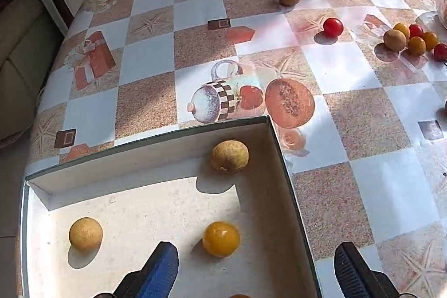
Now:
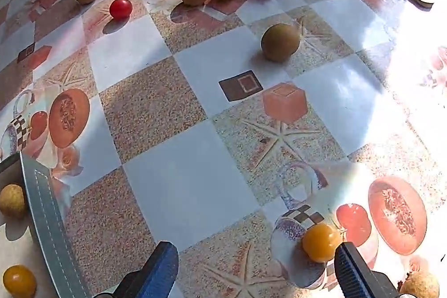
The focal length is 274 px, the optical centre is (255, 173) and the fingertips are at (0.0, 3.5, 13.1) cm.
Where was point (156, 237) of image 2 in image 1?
[372, 224]
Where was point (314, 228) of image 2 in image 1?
out of view
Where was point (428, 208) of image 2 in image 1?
out of view
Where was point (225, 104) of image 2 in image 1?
[423, 141]
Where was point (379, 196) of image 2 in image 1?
out of view
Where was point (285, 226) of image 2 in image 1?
out of view
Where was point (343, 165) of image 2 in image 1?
out of view
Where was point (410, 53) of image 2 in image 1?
out of view
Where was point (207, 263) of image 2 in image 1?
[404, 250]
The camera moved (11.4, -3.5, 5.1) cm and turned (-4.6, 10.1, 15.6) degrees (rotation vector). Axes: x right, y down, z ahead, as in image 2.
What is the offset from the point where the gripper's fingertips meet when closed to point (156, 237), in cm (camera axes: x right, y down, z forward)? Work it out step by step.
In image 1: (372, 224)
Lens distortion: too large to triangulate
Depth ≈ 14.9 cm
Right of the camera ≈ -5.7 cm
Down from the camera ≈ 3.7 cm
From the fingertips = (right, down, depth) − fingertips = (-5.7, 3.7, 14.9) − (0.0, 3.5, 13.1) = (-5.7, 0.2, 1.8) cm
Between the fingers? no
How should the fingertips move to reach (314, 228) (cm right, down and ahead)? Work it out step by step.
In image 1: out of view, so can't triangulate
Depth ≈ 14.2 cm
Right of the camera = (x − centre x) × depth / focal length = (314 − 255) × 14.2 / 274 = 3.1 cm
Down from the camera = (y − centre y) × depth / focal length = (228 − 173) × 14.2 / 274 = 2.9 cm
From the fingertips = (right, down, depth) − fingertips = (3.1, 2.9, 14.2) − (0.0, 3.5, 13.1) = (3.1, -0.6, 1.1) cm
Between the fingers? maybe
